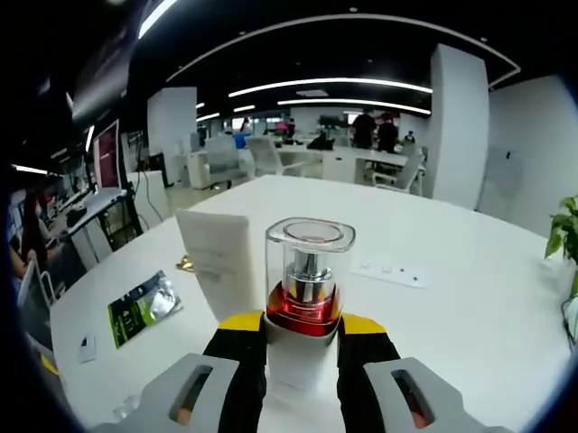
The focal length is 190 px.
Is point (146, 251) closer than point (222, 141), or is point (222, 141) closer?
point (146, 251)

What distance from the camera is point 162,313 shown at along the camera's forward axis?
0.22 metres

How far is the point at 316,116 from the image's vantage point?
4476mm

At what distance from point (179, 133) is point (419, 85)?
5480 mm

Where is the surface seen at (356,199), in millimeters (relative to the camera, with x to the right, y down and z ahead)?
(201, -96, 673)

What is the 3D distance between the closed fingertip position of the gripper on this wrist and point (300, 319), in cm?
4.5

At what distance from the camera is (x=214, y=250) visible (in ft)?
0.35

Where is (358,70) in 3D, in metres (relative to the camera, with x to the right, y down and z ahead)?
(1.279, -3.447, 3.048)

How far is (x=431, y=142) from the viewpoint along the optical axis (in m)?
2.03

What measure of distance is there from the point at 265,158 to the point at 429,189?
2.11 m

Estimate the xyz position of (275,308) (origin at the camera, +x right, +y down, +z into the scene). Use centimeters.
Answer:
(-1.3, 4.2, 9.1)

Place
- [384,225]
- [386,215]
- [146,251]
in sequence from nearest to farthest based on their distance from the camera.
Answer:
[146,251] → [384,225] → [386,215]

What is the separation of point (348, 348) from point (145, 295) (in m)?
0.35

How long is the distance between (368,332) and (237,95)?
5741 millimetres

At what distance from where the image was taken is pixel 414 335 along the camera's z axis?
20.2cm

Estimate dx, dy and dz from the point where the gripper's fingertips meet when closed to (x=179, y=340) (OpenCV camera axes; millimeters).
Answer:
(-180, 103, 61)

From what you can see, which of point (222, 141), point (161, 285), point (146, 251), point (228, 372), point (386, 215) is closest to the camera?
point (228, 372)

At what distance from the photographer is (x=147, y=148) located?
288.2cm

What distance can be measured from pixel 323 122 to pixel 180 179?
12.506 ft

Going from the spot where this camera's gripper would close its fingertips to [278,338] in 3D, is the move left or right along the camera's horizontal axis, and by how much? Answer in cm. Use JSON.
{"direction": "left", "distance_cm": 2.4}

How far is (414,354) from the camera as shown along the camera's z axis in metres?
0.17

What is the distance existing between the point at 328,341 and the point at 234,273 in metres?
0.07

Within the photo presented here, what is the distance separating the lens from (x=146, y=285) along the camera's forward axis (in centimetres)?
26.4

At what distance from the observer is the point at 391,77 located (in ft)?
9.55

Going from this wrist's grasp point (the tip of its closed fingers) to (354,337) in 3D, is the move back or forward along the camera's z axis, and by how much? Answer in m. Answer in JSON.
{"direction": "back", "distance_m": 0.051}

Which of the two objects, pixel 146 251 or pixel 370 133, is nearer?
pixel 146 251

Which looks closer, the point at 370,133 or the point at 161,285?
the point at 161,285
